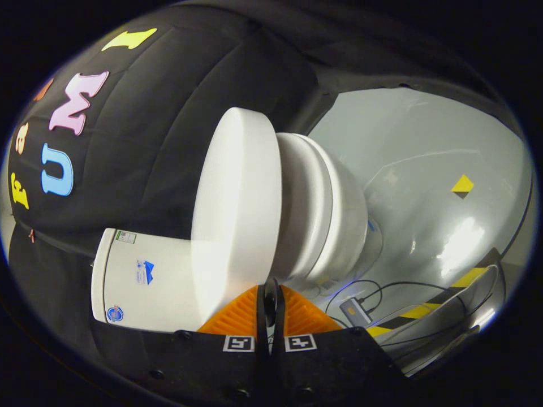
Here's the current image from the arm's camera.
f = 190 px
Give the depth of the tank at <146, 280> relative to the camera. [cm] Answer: 33.7
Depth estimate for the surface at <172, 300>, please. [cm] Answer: 32.8
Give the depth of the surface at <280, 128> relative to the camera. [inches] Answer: 30.9
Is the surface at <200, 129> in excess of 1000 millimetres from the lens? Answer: No
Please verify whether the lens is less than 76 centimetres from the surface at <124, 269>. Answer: Yes
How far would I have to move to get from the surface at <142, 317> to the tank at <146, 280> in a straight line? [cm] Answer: 11.4
